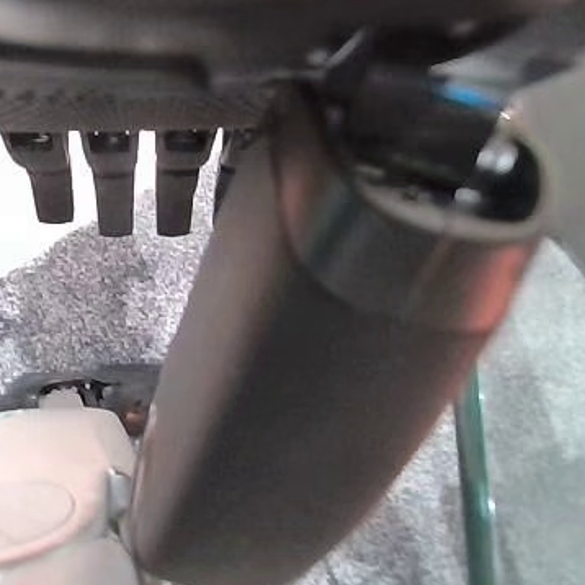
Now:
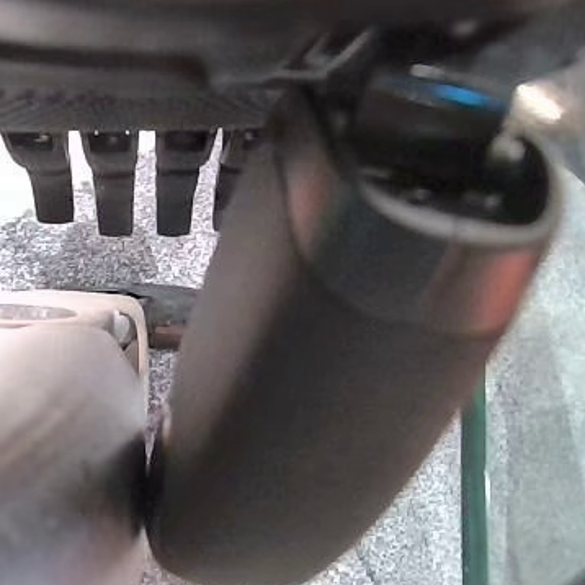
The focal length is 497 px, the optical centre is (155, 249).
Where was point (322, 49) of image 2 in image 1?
on the gripper
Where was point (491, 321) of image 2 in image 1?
on the gripper
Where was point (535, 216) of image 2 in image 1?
on the gripper
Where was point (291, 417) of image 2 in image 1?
on the gripper
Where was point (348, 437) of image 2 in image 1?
on the gripper
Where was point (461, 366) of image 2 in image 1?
on the gripper
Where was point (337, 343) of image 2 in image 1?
on the gripper
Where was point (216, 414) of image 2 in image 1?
on the gripper
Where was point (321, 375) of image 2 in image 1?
on the gripper
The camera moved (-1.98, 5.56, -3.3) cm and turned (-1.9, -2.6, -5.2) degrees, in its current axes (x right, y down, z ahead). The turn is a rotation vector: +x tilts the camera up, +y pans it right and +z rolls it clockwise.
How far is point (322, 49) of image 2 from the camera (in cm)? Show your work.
Match in image 1: it moves with the camera, so can't triangulate
Depth: about 5.1 cm
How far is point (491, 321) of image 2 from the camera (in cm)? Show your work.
Match in image 1: it moves with the camera, so can't triangulate
Depth: about 4.6 cm
